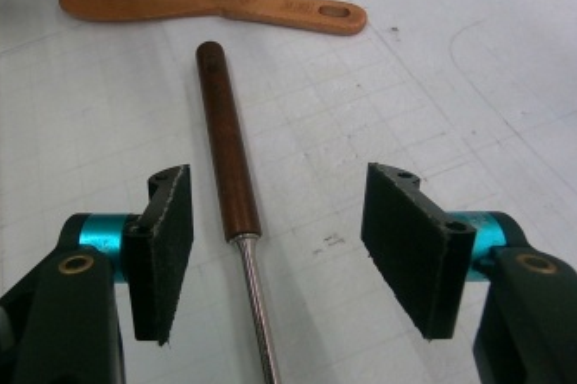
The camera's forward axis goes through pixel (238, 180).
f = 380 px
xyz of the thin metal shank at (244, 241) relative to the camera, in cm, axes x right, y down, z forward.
(0.2, 2.8, 17.0)

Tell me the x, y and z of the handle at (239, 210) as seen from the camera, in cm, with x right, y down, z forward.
(0.0, 1.4, 17.1)

